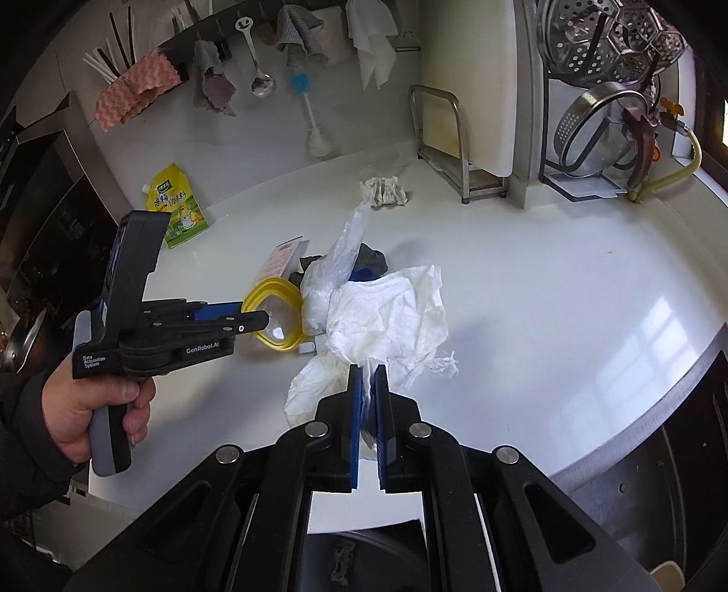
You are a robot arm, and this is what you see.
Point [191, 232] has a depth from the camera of 526 mm.
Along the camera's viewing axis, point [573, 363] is 207 mm out.
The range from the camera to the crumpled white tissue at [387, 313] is 143 mm.
